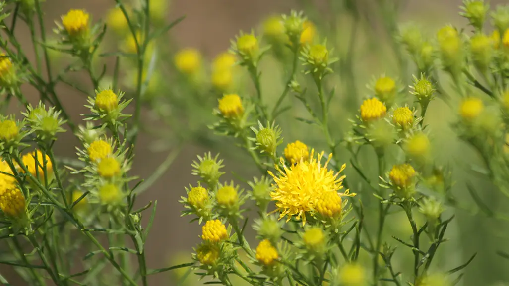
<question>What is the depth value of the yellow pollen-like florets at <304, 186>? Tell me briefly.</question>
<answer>6.6 inches, roughly.</answer>
